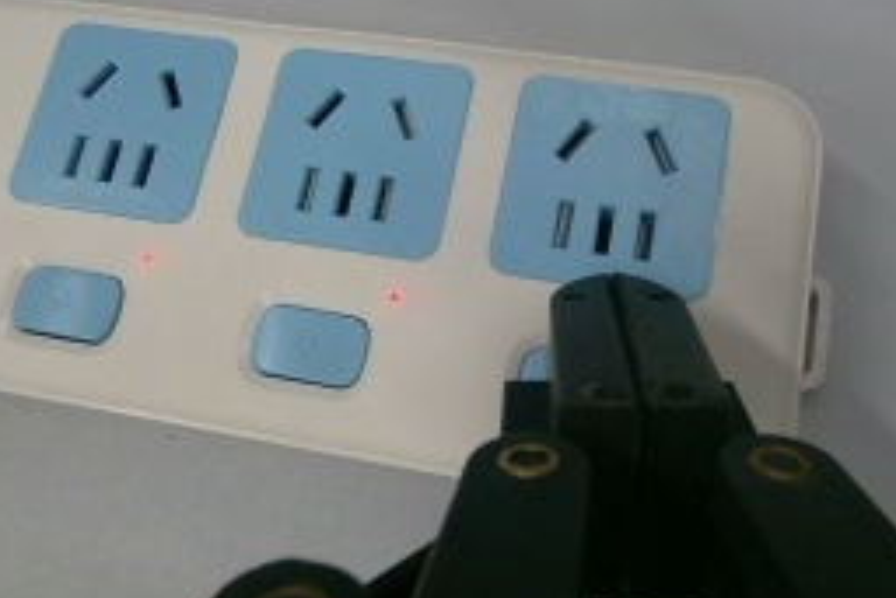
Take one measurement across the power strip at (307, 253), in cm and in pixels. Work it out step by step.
True span ≈ 6.8 cm
Edge pixels: (285, 443), (333, 33)
Apparent span = sqrt((333 - 285)^2 + (443 - 33)^2) = 413 px
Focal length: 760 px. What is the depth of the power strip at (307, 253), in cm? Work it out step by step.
Depth = focal length * true span / apparent span = 760 * 6.8 / 413 = 12.5 cm
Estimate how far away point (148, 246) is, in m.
0.12
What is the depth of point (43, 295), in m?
0.12
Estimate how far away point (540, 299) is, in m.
0.12
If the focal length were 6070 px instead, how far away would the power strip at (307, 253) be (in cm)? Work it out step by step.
Depth = focal length * true span / apparent span = 6070 * 6.8 / 413 = 99.9 cm
